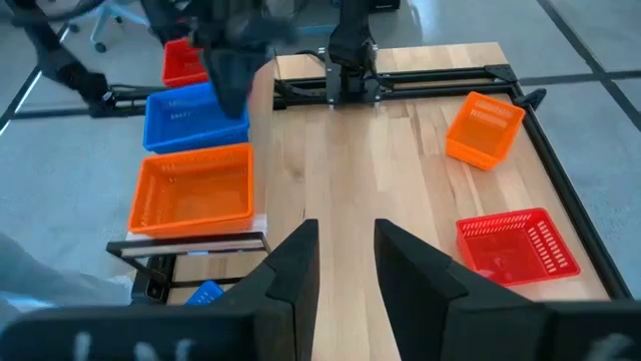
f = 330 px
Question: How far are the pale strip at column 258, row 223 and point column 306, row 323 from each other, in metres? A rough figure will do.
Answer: about 0.38 m

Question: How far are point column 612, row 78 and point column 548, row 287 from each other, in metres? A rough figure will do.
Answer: about 1.91 m

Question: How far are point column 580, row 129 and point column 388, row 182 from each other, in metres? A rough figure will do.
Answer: about 1.52 m

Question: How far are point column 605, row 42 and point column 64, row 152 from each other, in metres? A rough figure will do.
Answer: about 3.18 m

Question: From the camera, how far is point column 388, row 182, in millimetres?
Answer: about 639 mm

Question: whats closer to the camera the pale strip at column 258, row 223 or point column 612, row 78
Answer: the pale strip at column 258, row 223

